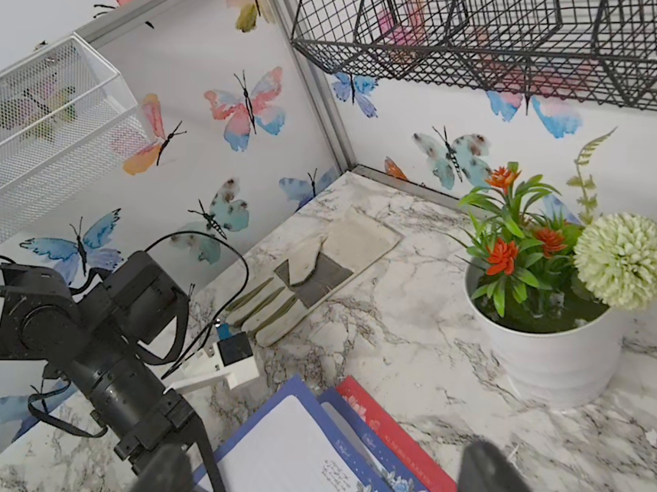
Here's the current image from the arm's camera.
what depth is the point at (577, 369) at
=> ~42.8 centimetres
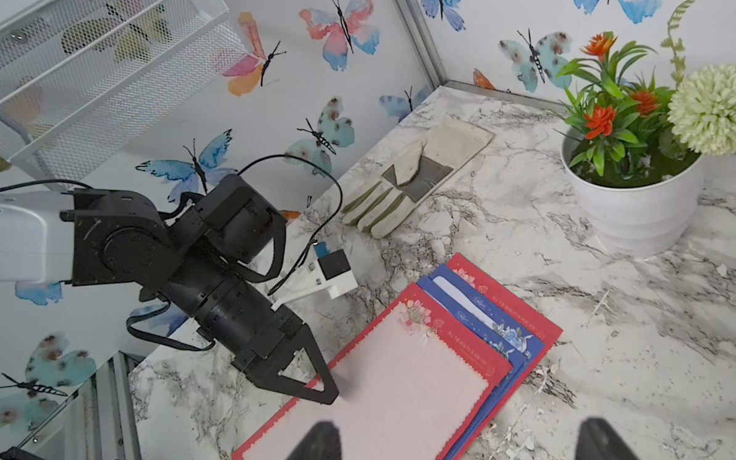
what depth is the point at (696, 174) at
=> ~29.6 centimetres
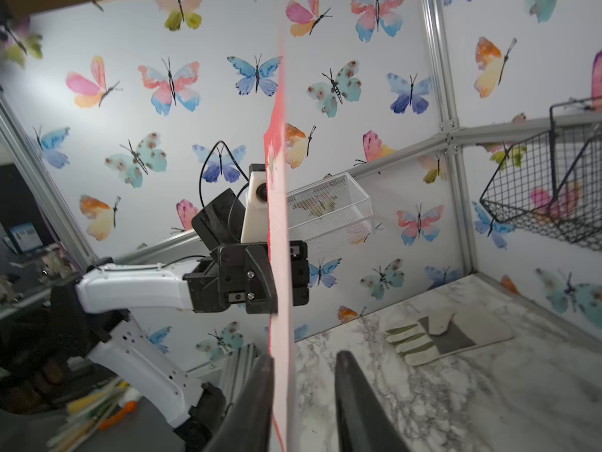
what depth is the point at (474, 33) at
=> ~54.9 centimetres
